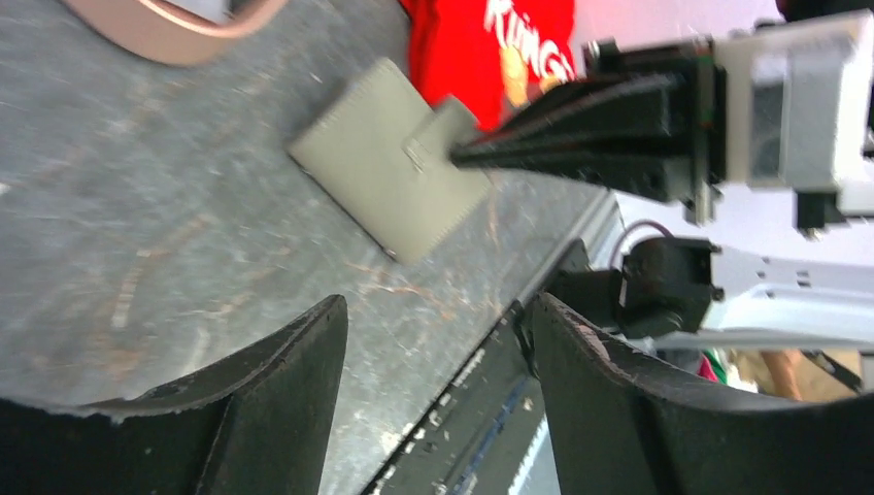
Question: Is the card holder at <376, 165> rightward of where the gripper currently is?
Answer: No.

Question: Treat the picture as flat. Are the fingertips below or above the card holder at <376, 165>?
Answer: Below.

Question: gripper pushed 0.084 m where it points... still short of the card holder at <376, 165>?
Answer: Yes.

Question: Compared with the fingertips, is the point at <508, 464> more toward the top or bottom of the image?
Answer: Bottom.

